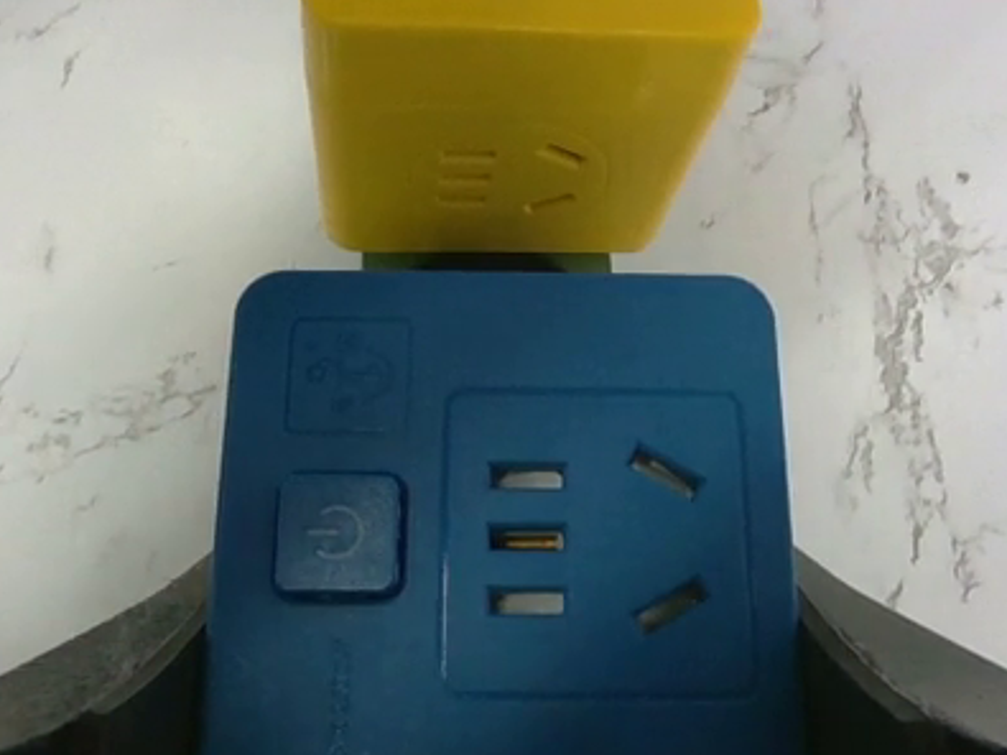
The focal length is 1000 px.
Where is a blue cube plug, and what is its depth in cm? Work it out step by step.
Pixel: (503, 626)
Edges: (215, 559), (791, 559)
Apparent size = 791 - 215 = 576 px
Physical size: about 5.9 cm
Depth = focal length * physical size / apparent size = 1000 * 5.9 / 576 = 10.2 cm
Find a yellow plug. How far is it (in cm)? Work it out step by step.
Pixel: (531, 6)
Edges: (304, 17), (755, 17)
Apparent size = 755 - 304 = 451 px
Physical size: about 5.3 cm
Depth = focal length * physical size / apparent size = 1000 * 5.3 / 451 = 11.8 cm
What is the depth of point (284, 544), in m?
0.099
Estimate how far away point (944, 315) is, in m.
0.216
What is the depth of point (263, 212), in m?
0.212
